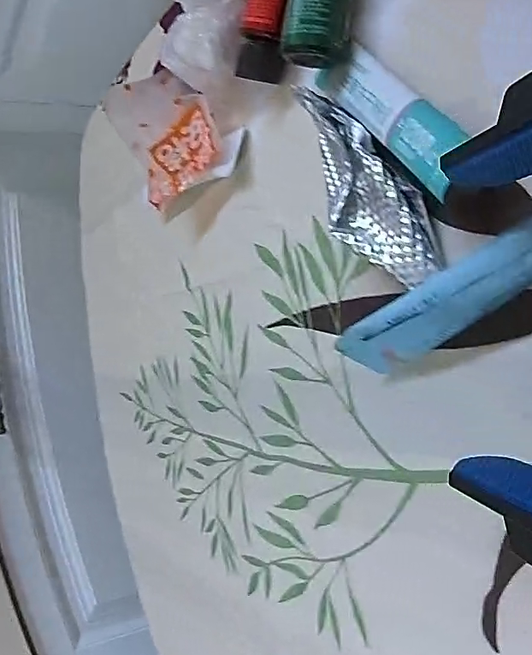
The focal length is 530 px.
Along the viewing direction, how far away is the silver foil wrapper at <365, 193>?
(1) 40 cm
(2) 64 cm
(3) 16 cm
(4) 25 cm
(3) 16 cm
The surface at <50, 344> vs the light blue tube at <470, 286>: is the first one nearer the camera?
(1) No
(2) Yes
(1) No
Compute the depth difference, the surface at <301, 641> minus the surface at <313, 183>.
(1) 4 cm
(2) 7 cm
(1) 4 cm
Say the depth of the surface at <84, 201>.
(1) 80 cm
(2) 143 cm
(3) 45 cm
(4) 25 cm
(3) 45 cm
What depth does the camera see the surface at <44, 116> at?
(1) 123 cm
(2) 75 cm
(2) 75 cm
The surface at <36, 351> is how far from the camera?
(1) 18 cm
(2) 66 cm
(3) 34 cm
(2) 66 cm
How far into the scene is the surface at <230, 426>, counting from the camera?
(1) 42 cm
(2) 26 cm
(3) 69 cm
(2) 26 cm
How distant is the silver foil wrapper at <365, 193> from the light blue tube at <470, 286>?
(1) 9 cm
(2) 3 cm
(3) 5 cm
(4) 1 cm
(3) 5 cm
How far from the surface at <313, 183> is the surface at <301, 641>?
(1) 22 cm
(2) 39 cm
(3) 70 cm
(1) 22 cm
